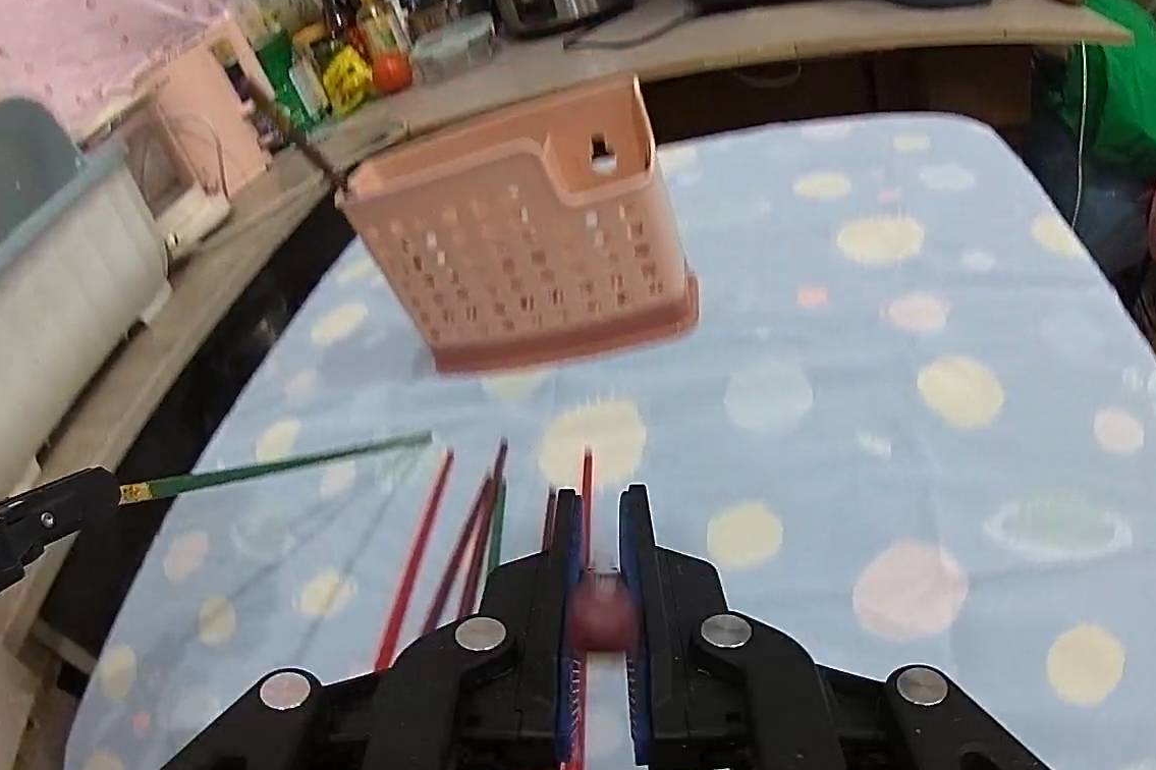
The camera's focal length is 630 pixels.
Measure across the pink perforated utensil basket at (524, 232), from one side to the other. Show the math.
Physical span ≈ 16.2 cm
Opposite edges: (481, 117), (552, 361)
Span in the image = sqrt((552 - 481)^2 + (361 - 117)^2) = 254 px
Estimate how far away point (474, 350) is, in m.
0.416
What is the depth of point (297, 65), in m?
0.900
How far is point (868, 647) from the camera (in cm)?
21.6
